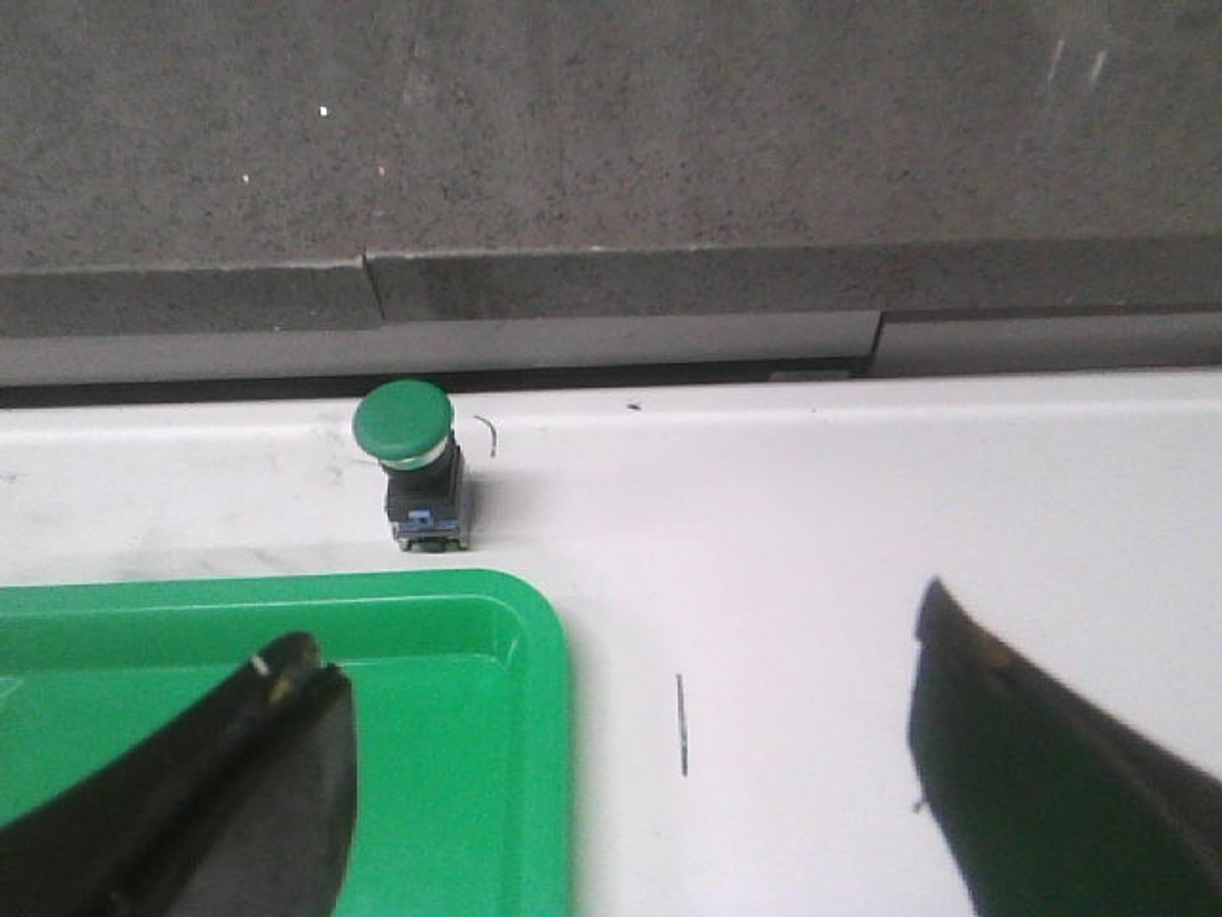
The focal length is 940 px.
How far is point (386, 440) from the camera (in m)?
0.353
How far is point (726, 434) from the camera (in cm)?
44.4
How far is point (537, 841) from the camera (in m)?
0.306
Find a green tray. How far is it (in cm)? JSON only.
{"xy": [455, 660], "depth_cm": 37.4}
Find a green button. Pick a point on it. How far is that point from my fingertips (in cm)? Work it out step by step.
Where the fingertips would meet: pixel (629, 694), depth ≈ 11.7 cm
Green button: pixel (401, 425), depth ≈ 35.7 cm
Ahead = object depth − fingertip depth = 35.7 − 11.7 = 24.0 cm
Right of the fingertips ≈ -8.0 cm
Down from the fingertips ≈ -3.6 cm
Straight-line distance = √(ahead² + right² + down²) = √(24.0² + (-8.0)² + (-3.6)²) = 25.6 cm
